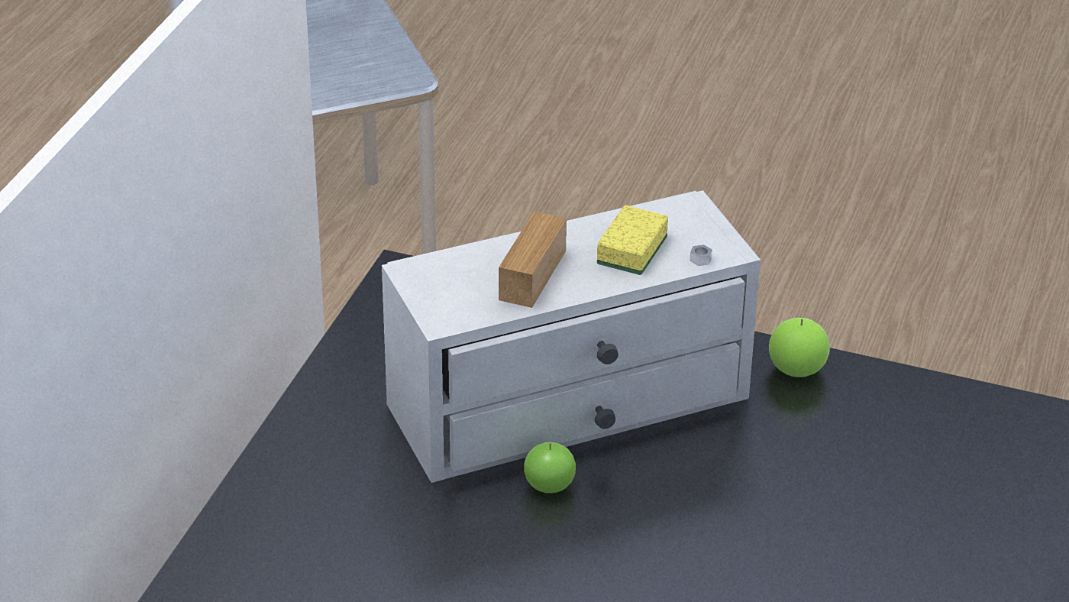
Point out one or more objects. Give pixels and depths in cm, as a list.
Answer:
- nut (701, 255): 296.5 cm
- block (532, 259): 289.0 cm

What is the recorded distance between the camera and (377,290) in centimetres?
330.4

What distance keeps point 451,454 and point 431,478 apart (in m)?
0.04

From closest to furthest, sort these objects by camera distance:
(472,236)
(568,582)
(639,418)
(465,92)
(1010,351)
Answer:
(568,582) → (639,418) → (1010,351) → (472,236) → (465,92)

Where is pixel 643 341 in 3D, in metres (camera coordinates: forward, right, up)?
(2.966, 0.139, -0.051)

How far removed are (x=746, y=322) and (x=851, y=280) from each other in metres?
1.64

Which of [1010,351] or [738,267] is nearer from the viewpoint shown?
[738,267]

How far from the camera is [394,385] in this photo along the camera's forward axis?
3.04m

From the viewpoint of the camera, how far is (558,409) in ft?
9.77

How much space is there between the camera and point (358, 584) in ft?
9.29

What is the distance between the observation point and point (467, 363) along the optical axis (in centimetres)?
287.0

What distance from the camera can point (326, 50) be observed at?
4.44 metres

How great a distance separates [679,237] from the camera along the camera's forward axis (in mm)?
3020

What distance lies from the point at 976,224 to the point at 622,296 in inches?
80.48

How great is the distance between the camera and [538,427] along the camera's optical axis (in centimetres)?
298.1

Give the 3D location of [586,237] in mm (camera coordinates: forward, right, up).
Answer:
(3016, 68, 82)

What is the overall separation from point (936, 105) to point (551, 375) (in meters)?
2.45

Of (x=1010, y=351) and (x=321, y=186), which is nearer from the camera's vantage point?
(x=1010, y=351)
